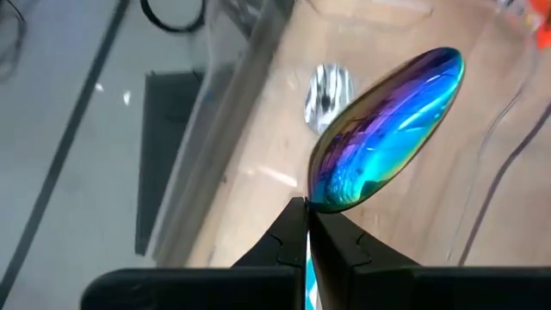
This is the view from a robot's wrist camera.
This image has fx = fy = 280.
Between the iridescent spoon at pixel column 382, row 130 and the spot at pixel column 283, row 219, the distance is 1.5 inches.
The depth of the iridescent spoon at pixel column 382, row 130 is 3.1 inches.
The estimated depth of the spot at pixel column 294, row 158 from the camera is 9.7 inches.
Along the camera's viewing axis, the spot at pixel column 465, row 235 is 8.3 inches out.
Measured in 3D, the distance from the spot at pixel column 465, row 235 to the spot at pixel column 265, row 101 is 7.7 inches.
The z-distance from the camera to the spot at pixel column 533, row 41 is 8.4 inches.
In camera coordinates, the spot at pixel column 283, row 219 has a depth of 3.3 inches.
